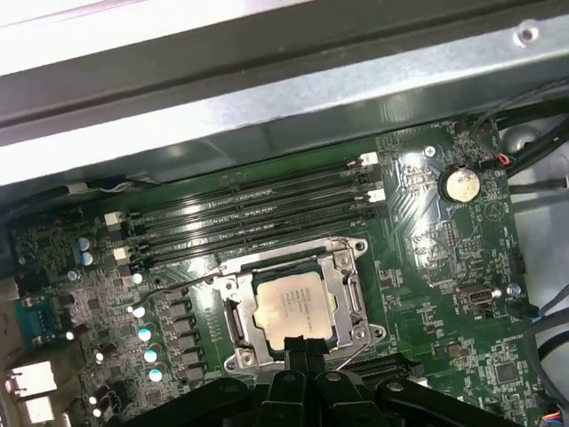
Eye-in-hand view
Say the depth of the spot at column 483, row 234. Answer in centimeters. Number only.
21.8
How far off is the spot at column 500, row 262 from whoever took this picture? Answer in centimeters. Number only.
22.0
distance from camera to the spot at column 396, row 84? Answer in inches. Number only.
2.5
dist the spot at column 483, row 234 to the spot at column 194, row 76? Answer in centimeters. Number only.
21.2
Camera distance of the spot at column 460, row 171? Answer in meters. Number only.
0.209
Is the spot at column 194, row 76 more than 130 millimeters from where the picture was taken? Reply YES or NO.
NO.
